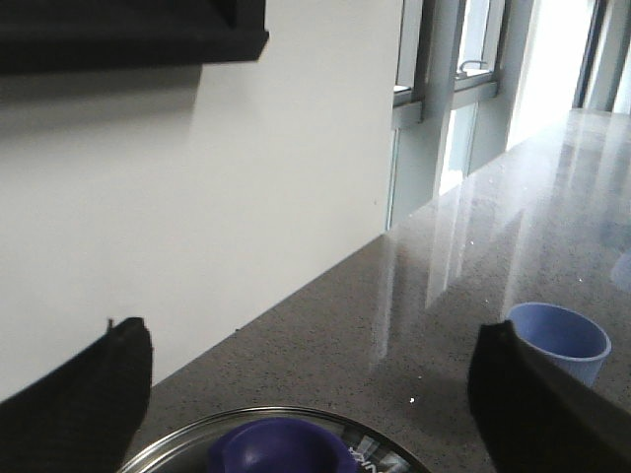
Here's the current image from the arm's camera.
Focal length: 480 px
Question: How far apart are the jaw tips and the pale blue cup, in inches? Number only.
Answer: 16.0

